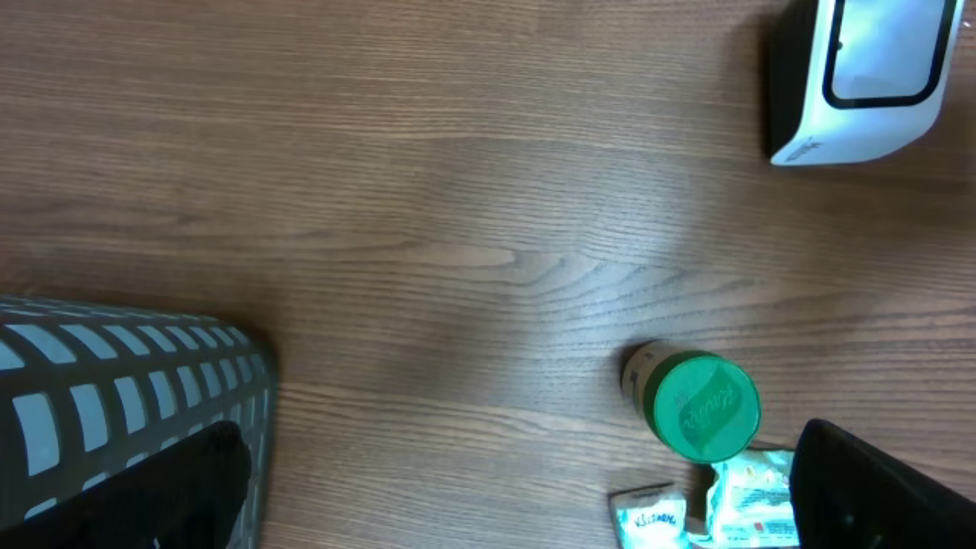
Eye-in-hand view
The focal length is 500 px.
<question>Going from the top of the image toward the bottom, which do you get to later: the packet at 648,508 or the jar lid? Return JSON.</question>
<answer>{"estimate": "the packet"}</answer>
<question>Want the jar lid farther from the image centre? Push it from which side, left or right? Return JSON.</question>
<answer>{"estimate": "left"}</answer>
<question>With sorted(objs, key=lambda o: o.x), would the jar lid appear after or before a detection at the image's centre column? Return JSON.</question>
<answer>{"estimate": "after"}</answer>
